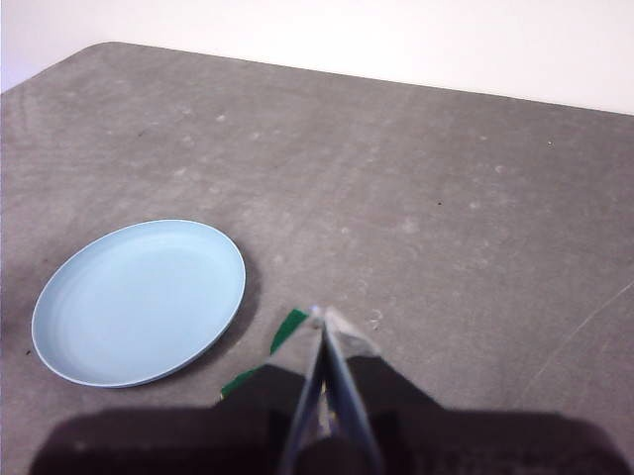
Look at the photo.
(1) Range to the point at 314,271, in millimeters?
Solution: 479 millimeters
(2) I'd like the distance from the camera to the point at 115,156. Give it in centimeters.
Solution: 65 centimeters
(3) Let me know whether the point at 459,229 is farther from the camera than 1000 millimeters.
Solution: no
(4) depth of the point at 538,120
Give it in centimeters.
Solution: 67 centimeters
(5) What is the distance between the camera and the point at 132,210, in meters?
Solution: 0.56 meters
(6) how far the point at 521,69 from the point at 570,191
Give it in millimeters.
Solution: 240 millimeters
